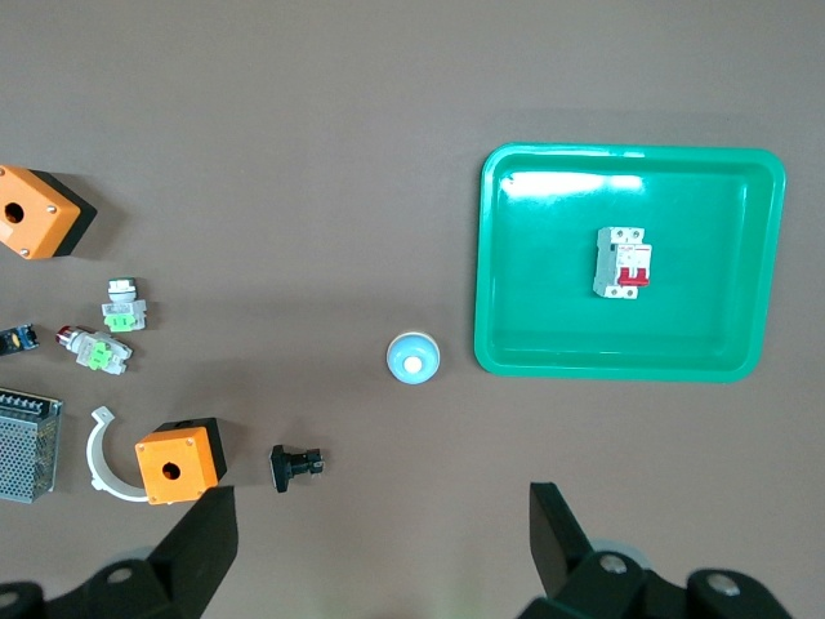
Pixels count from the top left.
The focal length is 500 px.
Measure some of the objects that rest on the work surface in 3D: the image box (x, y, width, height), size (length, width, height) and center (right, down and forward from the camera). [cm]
white and green connector: [102, 277, 45, 56]; [6.1, 4.0, 3.1]; [-34.4, -0.7, 60.0] cm
black plastic part: [271, 445, 53, 48]; [5.7, 4.9, 3.6]; [-14.3, 19.4, 62.4] cm

